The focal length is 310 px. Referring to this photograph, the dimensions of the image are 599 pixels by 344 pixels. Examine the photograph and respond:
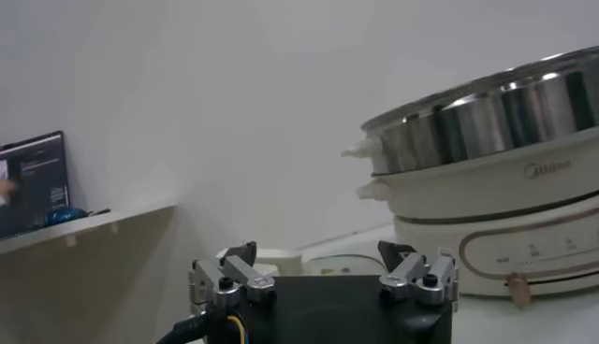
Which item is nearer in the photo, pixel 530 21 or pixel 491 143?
pixel 491 143

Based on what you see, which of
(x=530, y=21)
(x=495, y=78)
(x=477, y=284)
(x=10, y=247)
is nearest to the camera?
(x=495, y=78)

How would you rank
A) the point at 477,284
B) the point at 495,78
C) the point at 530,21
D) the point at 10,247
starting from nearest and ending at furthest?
the point at 495,78 < the point at 477,284 < the point at 10,247 < the point at 530,21

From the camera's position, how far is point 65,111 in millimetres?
758

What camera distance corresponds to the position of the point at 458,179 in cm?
31.3

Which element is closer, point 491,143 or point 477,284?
point 491,143

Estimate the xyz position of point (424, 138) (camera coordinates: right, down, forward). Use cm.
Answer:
(13.0, -3.8, 32.8)

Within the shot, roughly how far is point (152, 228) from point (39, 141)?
349 millimetres

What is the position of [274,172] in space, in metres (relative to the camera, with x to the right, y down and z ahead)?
(-0.069, -0.006, 0.761)

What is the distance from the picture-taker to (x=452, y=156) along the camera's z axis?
0.31 meters

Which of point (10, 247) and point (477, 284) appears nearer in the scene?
point (477, 284)

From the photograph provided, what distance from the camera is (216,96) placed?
75.1 centimetres

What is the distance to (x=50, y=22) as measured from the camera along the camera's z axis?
2.448ft

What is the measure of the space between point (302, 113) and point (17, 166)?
2.345 feet

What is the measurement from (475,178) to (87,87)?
0.86 metres

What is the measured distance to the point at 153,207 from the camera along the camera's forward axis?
696 mm

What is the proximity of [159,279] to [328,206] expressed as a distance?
0.47 m

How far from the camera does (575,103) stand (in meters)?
0.27

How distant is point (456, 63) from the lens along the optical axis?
74.2 cm

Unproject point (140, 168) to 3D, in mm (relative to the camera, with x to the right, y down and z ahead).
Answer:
(-404, -15, 763)

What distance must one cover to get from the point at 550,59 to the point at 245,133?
1.976ft

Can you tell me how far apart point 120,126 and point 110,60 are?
16.3 cm

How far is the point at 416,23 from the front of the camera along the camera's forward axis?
28.99 inches
